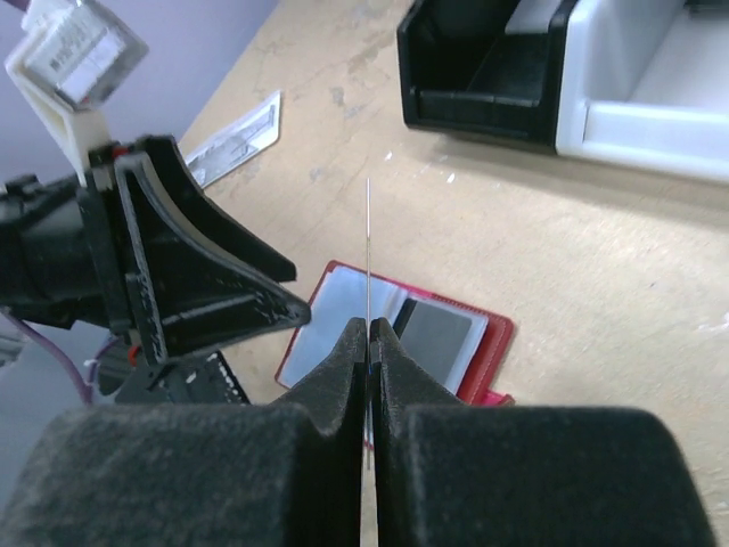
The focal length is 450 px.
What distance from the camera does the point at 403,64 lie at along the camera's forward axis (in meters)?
0.304

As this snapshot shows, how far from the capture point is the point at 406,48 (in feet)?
0.978

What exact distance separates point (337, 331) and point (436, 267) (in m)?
0.082

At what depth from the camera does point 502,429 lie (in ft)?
0.108

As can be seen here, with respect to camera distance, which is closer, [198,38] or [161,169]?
[161,169]

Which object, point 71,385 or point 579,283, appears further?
point 71,385

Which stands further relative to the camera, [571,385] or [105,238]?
[571,385]

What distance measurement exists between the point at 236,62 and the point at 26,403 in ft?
1.847

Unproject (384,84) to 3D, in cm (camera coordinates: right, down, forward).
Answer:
(1.1, -18.1, 41.5)

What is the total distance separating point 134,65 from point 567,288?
0.795 ft

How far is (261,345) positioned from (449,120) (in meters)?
0.230

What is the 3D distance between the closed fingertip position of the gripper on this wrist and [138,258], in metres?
0.122

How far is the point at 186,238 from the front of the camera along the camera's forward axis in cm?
20.7

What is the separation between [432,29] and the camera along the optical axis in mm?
305

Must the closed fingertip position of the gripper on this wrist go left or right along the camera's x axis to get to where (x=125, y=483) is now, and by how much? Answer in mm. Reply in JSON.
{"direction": "left", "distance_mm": 16}

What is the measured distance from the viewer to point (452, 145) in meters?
0.335

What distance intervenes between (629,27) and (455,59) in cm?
12.4

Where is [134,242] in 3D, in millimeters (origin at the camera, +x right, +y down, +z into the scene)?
(-107, -17, 201)

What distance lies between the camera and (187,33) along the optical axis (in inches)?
24.72

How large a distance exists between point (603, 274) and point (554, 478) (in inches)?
9.22

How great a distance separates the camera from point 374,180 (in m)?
0.371

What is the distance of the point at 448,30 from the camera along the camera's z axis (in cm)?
31.4

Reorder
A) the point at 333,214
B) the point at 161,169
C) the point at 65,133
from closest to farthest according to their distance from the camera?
the point at 65,133
the point at 161,169
the point at 333,214

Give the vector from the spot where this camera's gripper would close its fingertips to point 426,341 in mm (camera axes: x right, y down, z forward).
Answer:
(34, 22, 122)

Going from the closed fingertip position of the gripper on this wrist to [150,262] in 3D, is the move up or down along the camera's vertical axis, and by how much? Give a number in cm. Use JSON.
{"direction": "up", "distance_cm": 2.4}

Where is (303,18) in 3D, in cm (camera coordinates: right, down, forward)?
(-8.9, -33.8, 57.4)

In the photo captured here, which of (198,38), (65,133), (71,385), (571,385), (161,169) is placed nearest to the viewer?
(65,133)
